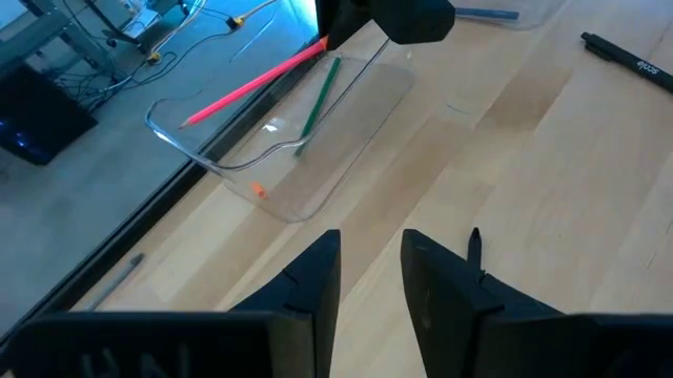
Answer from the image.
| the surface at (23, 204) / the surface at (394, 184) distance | 278.6 centimeters |
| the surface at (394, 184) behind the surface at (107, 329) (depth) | 28.8 centimeters |
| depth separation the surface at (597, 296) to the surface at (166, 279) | 11.7 centimeters |
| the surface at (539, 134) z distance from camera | 30.5 centimeters |
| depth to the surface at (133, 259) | 36.8 centimeters |
